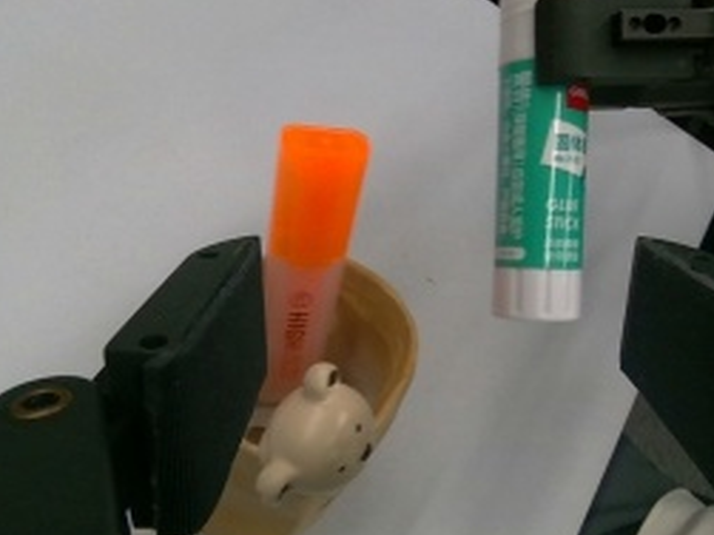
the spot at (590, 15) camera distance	15 centimeters
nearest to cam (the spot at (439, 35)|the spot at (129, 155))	the spot at (129, 155)
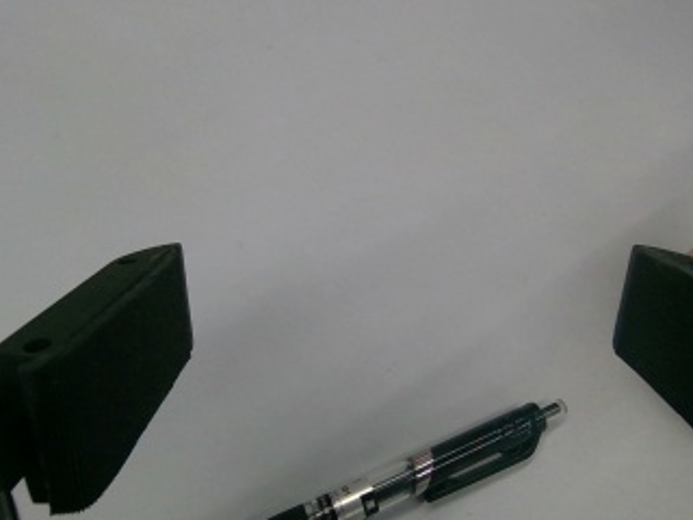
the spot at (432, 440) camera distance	16 centimeters
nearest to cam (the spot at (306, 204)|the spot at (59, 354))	the spot at (59, 354)
